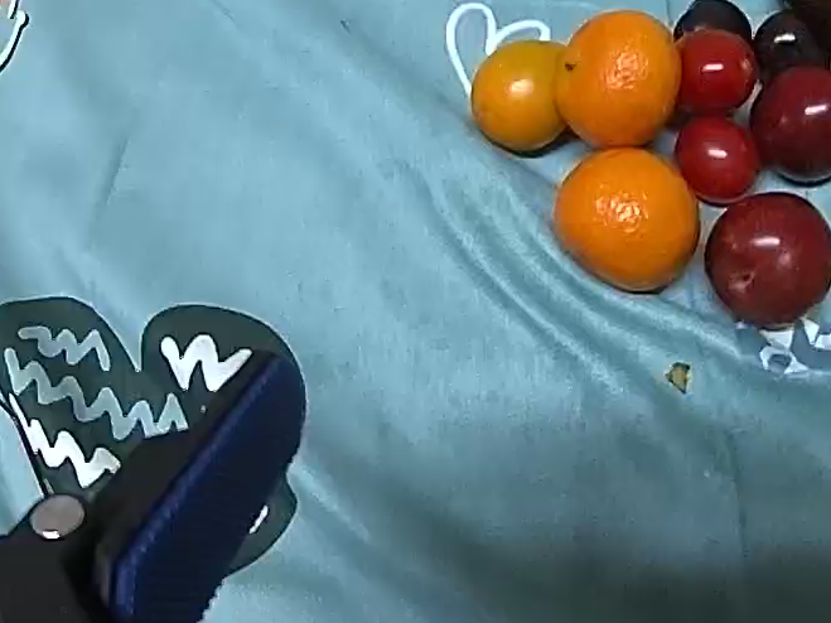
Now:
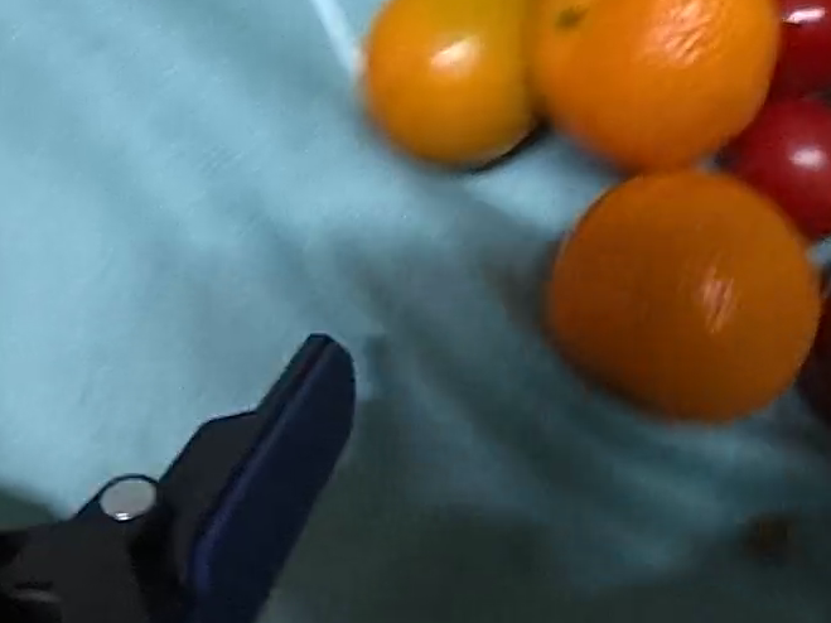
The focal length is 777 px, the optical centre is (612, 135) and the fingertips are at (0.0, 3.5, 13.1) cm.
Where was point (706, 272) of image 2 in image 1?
[623, 201]
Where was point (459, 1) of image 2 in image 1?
[521, 58]
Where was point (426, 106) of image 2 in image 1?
[503, 116]
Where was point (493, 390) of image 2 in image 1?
[525, 270]
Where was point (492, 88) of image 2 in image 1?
[537, 107]
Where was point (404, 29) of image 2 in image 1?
[491, 74]
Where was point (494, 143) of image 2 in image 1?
[540, 138]
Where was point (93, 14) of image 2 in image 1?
[314, 60]
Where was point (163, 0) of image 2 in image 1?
[359, 54]
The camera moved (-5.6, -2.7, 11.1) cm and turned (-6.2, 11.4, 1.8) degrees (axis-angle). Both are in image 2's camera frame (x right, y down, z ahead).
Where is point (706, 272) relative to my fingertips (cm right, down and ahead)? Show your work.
In image 1: (623, 201)
Lens distortion: small
Corrected for the turn = (623, 201) rotated by (6.2, -11.4, -1.8) degrees = (468, 119)
Parallax in x = 468 - 706 = -238 px
Pixels from centre = 468 - 612 = -144 px
Depth = (focal length * move right - pixels from centre * move ahead) / parallax = (777 * (-5.6) - (-144) * 11.1) / (-238) = (-4351.2 - (-1598.4)) / (-238) = -2752.8 / (-238) = 11.6 cm
Right of the camera = (x - centre x) * depth / focal length = (706 - 612) * 11.6 / 777 = 1.4 cm
Down from the camera = (y - centre y) * depth / focal length = (272 - 135) * 11.6 / 777 = 2.0 cm
From the fingertips = (right, down, depth) - fingertips = (1.4, 2.0, 11.6) - (0.0, 3.5, 13.1) = (1.4, -1.5, -1.5) cm
Between the fingers? maybe
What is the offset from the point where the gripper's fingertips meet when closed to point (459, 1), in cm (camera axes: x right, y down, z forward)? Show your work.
In image 1: (521, 58)
Lens distortion: small
Corrected for the turn = (521, 58) rotated by (6.2, -11.4, -1.8) degrees = (351, -28)
Parallax in x = 351 - 459 = -108 px
Pixels from centre = 351 - 612 = -261 px
Depth = (focal length * move right - pixels from centre * move ahead) / parallax = (777 * (-5.6) - (-261) * 11.1) / (-108) = (-4351.2 - (-2897.1)) / (-108) = -1454.1 / (-108) = 13.5 cm
Right of the camera = (x - centre x) * depth / focal length = (459 - 612) * 13.5 / 777 = -2.7 cm
Down from the camera = (y - centre y) * depth / focal length = (1 - 135) * 13.5 / 777 = -2.3 cm
From the fingertips = (right, down, depth) - fingertips = (-2.7, -2.3, 13.5) - (0.0, 3.5, 13.1) = (-2.7, -5.8, 0.4) cm
Between the fingers? no
